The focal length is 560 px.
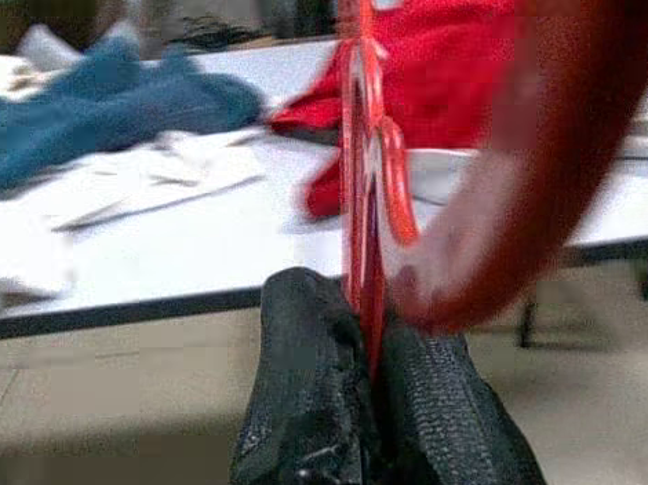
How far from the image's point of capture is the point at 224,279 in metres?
0.340

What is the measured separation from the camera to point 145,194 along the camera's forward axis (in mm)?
436

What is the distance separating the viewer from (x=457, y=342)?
7.0 centimetres

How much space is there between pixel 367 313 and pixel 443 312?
2.3cm

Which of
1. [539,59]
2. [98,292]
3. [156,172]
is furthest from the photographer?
[156,172]

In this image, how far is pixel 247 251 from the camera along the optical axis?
1.200 ft

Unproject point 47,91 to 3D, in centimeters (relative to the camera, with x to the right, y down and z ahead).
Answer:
(-25.5, -13.8, 51.2)

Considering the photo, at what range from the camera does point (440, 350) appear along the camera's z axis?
6.7cm

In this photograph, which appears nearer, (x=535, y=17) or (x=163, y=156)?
(x=535, y=17)

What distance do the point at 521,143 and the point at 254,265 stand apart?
1.021ft

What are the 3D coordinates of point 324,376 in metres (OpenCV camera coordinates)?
(0.000, 0.015, 0.062)

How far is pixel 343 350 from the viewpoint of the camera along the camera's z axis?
0.066 m

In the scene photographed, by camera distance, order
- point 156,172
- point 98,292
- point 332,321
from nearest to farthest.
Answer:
1. point 332,321
2. point 98,292
3. point 156,172

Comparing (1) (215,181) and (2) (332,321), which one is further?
(1) (215,181)

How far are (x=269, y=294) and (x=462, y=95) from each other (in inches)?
14.67

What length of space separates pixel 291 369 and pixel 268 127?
50.9cm

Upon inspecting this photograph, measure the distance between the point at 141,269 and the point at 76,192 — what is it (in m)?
0.108

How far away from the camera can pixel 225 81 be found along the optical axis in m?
0.548

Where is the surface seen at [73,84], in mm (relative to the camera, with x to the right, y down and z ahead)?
(-236, -148, 523)

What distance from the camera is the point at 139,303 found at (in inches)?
12.82

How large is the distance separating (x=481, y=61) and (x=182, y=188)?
0.826 feet

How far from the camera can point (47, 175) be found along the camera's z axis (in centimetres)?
43.6

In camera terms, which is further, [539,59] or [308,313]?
[308,313]
